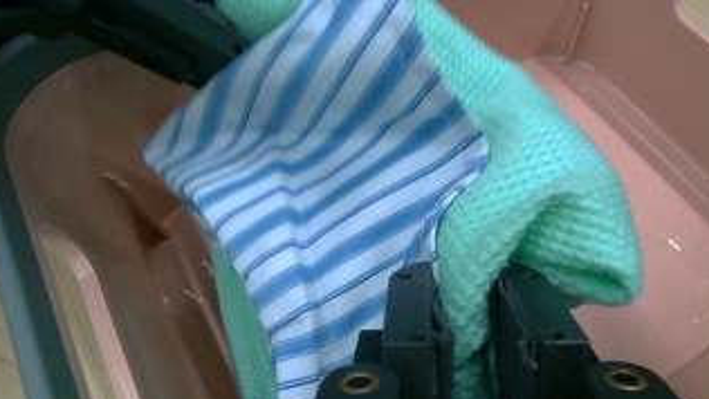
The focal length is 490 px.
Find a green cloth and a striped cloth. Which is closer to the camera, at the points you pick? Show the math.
Green cloth: at (541, 216), depth ≈ 9.6 cm
Striped cloth: at (319, 153), depth ≈ 12.1 cm
Comparison: 9.6 < 12.1
Answer: green cloth
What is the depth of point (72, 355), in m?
0.11
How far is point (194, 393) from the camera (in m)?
0.18
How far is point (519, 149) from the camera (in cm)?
9.7
